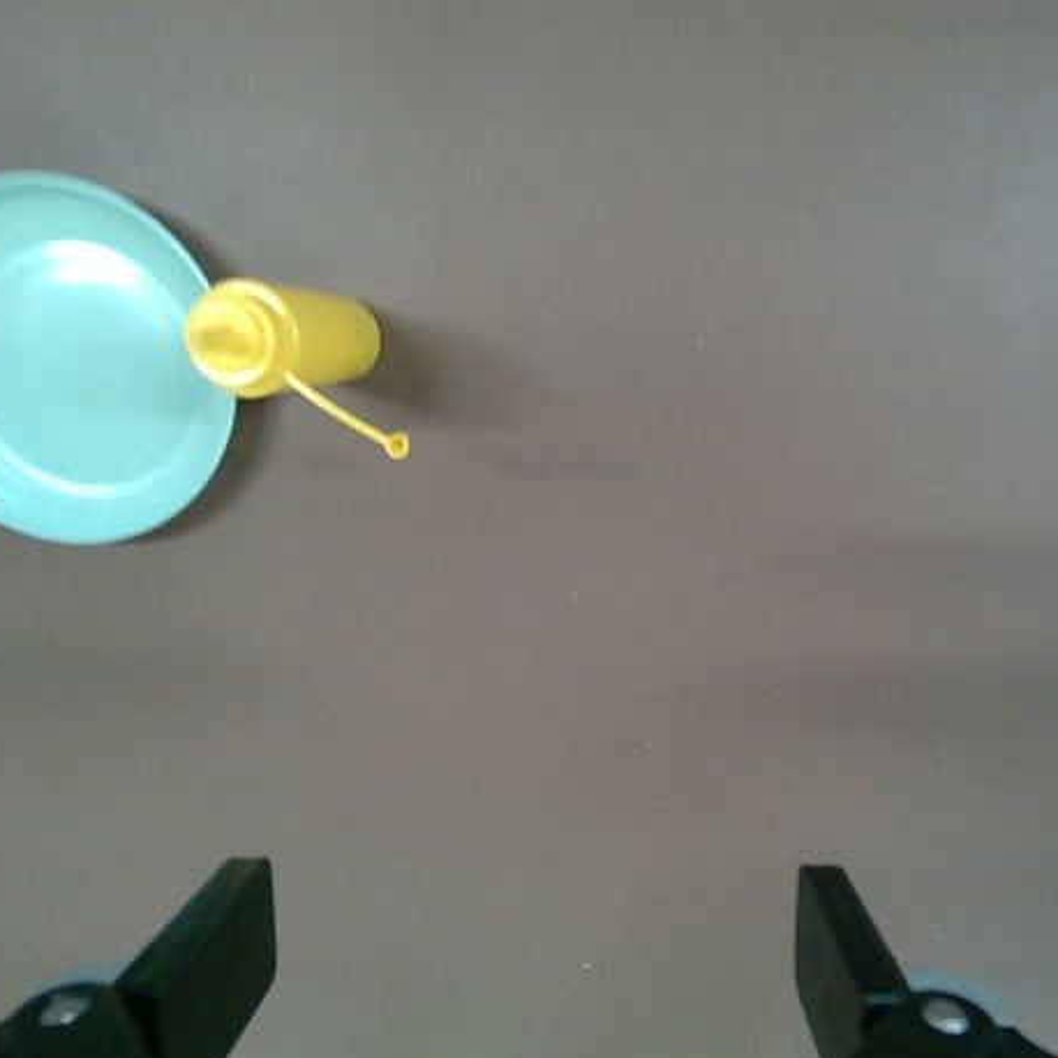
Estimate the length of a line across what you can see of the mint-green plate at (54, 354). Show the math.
Physical size ~ 20.2 cm
Edge pixels: (9, 173), (93, 543)
Apparent size = sqrt((93 - 9)**2 + (543 - 173)**2) = 379 px
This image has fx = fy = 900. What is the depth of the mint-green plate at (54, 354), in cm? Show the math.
Distance = focal length * physical size / apparent size = 900 * 20.2 / 379 = 48.0 cm
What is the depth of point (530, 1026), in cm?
62.1
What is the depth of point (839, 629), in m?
0.55
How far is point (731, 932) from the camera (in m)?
0.60
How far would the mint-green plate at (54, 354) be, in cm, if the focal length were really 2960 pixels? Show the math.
Distance = focal length * physical size / apparent size = 2960 * 20.2 / 379 = 157.8 cm
